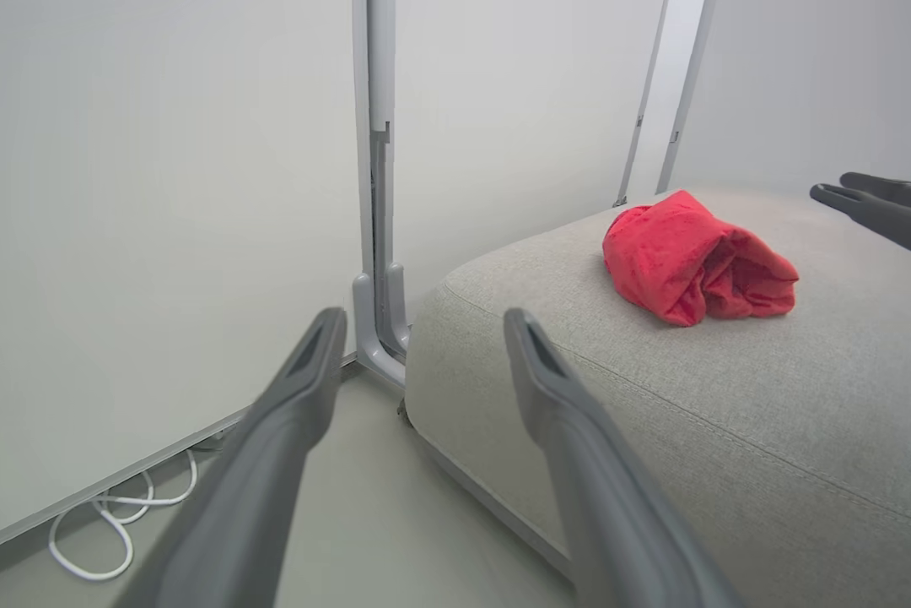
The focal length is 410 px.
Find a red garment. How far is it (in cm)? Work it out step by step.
Location: (692, 267)
Endpoints: (667, 321), (728, 224)
Span in the image = √((728 - 667)² + (321 - 224)²) = 115 px
Physical span ≈ 10.0 cm
Depth = focal length · physical span / span in the image = 410 · 10.0 / 115 = 35.7 cm
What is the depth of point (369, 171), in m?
0.69
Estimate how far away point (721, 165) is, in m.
1.21
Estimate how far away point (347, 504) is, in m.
0.61
